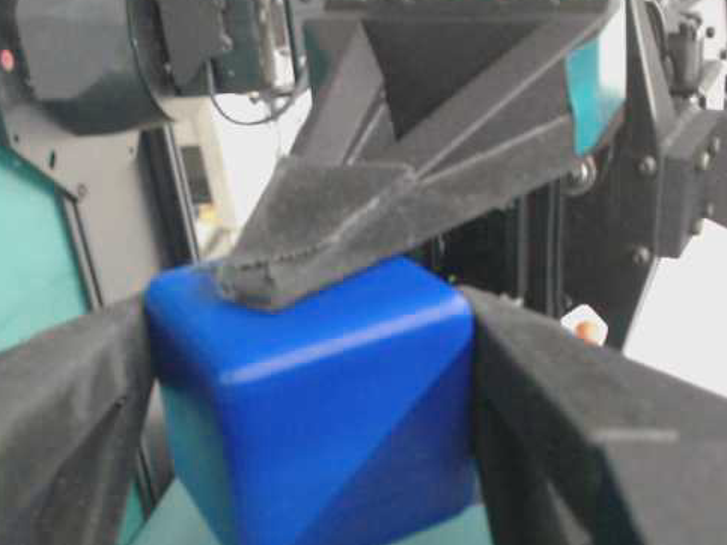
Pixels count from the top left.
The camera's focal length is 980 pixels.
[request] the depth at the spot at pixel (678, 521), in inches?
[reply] Roughly 3.2 in from the viewpoint.
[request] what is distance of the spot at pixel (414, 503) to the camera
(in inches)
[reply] Estimated at 5.5 in.
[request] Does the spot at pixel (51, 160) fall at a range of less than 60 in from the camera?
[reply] Yes.
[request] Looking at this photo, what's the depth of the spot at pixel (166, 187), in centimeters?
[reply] 75.0 cm from the camera.
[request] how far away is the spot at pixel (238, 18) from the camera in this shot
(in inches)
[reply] Its depth is about 22.0 in.
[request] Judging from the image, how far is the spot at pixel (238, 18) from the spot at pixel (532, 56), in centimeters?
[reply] 41.5 cm or so.
